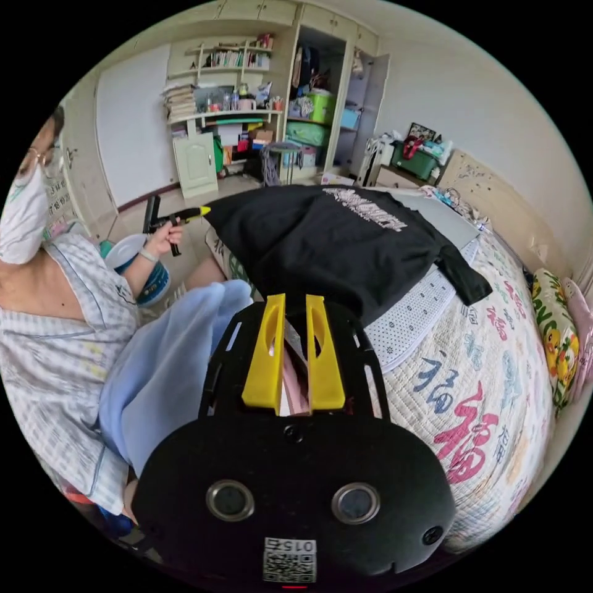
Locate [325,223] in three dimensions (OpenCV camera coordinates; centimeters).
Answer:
(7.0, -18.8, 39.9)

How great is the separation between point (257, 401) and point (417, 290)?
0.383 meters

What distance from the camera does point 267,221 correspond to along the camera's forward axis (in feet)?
1.247

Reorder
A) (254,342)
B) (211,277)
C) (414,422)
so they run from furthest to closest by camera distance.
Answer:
(211,277) > (414,422) > (254,342)

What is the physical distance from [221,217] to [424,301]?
539mm

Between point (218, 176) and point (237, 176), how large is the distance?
27.2 cm

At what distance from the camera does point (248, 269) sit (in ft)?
1.218

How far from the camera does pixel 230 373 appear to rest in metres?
0.067

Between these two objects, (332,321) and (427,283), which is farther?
(427,283)

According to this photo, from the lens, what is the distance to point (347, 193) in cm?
56.7

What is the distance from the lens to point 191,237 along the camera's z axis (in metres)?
1.153

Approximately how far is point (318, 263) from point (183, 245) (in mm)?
1217

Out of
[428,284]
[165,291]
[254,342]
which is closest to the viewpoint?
[254,342]

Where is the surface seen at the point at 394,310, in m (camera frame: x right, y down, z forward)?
(0.171, 0.017, 0.277)

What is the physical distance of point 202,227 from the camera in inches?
48.91

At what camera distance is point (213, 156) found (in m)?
1.360

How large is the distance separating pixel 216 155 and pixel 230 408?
2.363 m

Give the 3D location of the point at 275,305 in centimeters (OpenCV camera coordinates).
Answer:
(-1.3, 0.3, 10.5)

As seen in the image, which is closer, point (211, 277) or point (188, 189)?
point (211, 277)

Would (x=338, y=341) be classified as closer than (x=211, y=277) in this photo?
Yes

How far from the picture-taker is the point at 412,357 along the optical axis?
23.9 cm

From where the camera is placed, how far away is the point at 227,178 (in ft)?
6.517

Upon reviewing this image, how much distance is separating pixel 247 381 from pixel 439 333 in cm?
37.8
